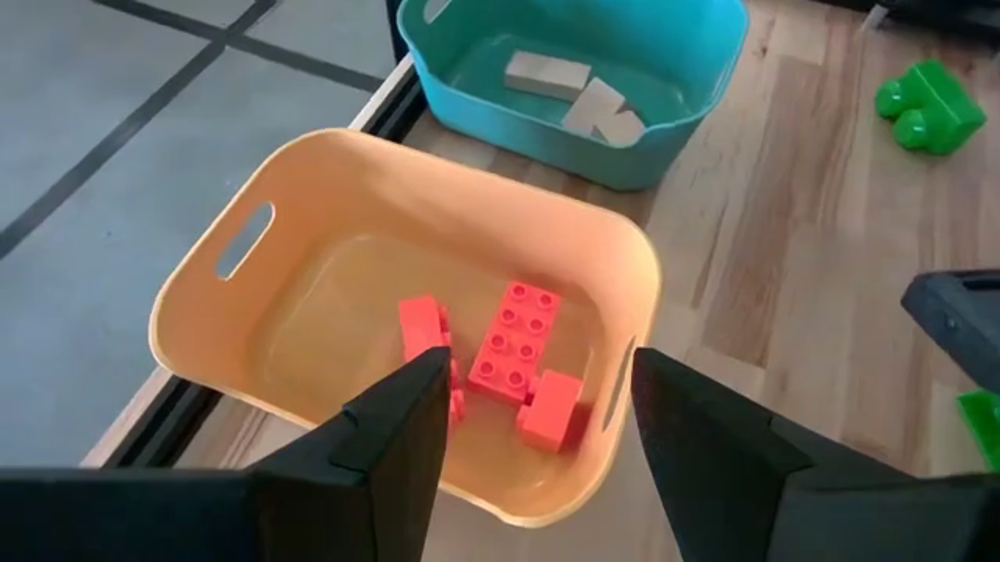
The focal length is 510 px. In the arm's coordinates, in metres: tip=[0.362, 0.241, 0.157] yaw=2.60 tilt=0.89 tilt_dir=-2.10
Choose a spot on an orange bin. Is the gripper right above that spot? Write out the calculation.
Orange bin: at (397, 225)
Where the gripper would land: (531, 492)
Offset right in the picture ≈ -0.078 m
Offset up in the picture ≈ 0.154 m
Picture right, in the arm's axes = (cos(yaw), sin(yaw)) = (cos(2.60), sin(2.60)) = (-0.857, 0.516)
Picture up, in the arm's axes = (-sin(yaw), cos(yaw)) = (-0.516, -0.857)
Move = offset right × picture right + offset up × picture up = -0.078 × (-0.857, 0.516) + 0.154 × (-0.516, -0.857) = (-0.013, -0.172) m
Target = tip + move = (0.362, 0.241) + (-0.013, -0.172) = (0.349, 0.069) m
Distance to move = √((-0.013)² + (-0.172)²) = 0.172 m
Lined up (within 0.02 m)? 0.172 ≥ 0.02, so no
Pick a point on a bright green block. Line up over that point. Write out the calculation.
Bright green block: at (925, 100)
Where the gripper would land: (531, 492)
Offset right in the picture ≈ 0.290 m
Offset up in the picture ≈ 0.257 m
Picture right, in the arm's axes = (cos(yaw), sin(yaw)) = (cos(2.60), sin(2.60)) = (-0.857, 0.516)
Picture up, in the arm's axes = (-sin(yaw), cos(yaw)) = (-0.516, -0.857)
Move = offset right × picture right + offset up × picture up = 0.290 × (-0.857, 0.516) + 0.257 × (-0.516, -0.857) = (-0.381, -0.071) m
Target = tip + move = (0.362, 0.241) + (-0.381, -0.071) = (-0.019, 0.170) m
Distance to move = √((-0.381)² + (-0.071)²) = 0.388 m
Lined up already (within 0.02 m)? 0.388 ≥ 0.02, so no
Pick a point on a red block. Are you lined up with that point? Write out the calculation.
Red block: at (505, 366)
Where the gripper would land: (531, 492)
Offset right in the picture ≈ -0.012 m
Offset up in the picture ≈ 0.061 m
Picture right, in the arm's axes = (cos(yaw), sin(yaw)) = (cos(2.60), sin(2.60)) = (-0.857, 0.516)
Picture up, in the arm's axes = (-sin(yaw), cos(yaw)) = (-0.516, -0.857)
Move = offset right × picture right + offset up × picture up = -0.012 × (-0.857, 0.516) + 0.061 × (-0.516, -0.857) = (-0.021, -0.058) m
Target = tip + move = (0.362, 0.241) + (-0.021, -0.058) = (0.341, 0.183) m
Distance to move = √((-0.021)² + (-0.058)²) = 0.062 m
Lined up (within 0.02 m)? 0.062 ≥ 0.02, so no
